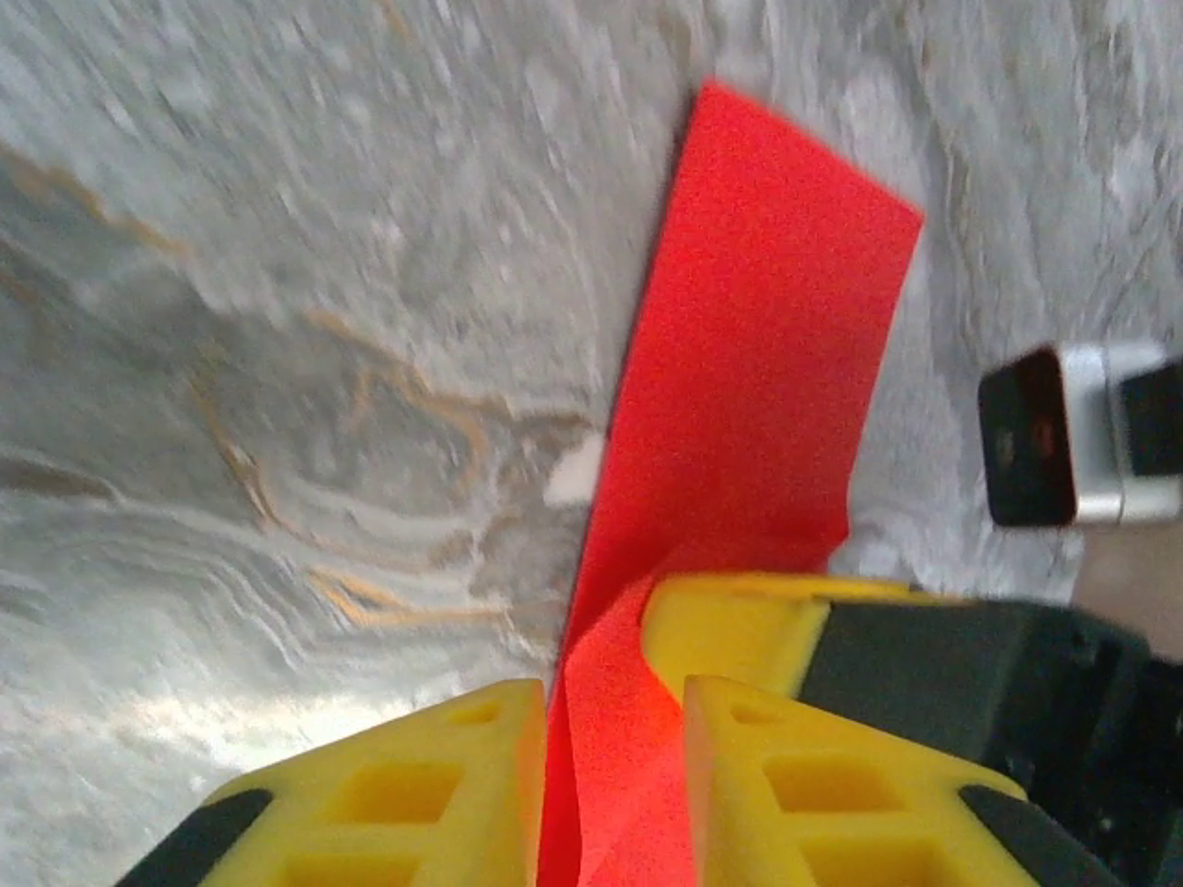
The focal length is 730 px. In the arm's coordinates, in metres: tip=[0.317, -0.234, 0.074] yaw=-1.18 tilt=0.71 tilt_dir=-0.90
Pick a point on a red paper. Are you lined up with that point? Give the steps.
Red paper: at (786, 248)
Where the gripper would land if lowered straight down: (416, 569)
Gap right in the picture ~ 0.099 m
Gap up in the picture ~ 0.057 m
Picture right, in the arm's axes = (cos(yaw), sin(yaw)) = (cos(-1.18), sin(-1.18)) = (0.381, -0.925)
Picture up, in the arm's axes = (-sin(yaw), cos(yaw)) = (0.925, 0.381)
Move = gap right * picture right + gap up * picture up = 0.099 * (0.381, -0.925) + 0.057 * (0.925, 0.381) = (0.090, -0.070) m
Goal = tip + move = (0.317, -0.234) + (0.090, -0.070) = (0.407, -0.304) m
Distance to move = sqrt(0.090**2 + (-0.070)**2) = 0.114 m
Lined up (within 0.02 m)? 0.114 >= 0.02, so no
